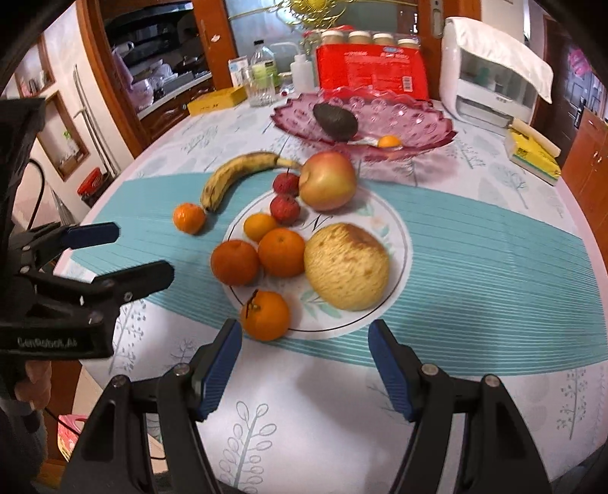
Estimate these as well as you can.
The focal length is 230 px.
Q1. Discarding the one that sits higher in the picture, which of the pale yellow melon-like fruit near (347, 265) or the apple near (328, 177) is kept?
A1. the pale yellow melon-like fruit

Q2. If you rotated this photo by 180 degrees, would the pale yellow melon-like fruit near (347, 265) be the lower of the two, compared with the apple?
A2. no

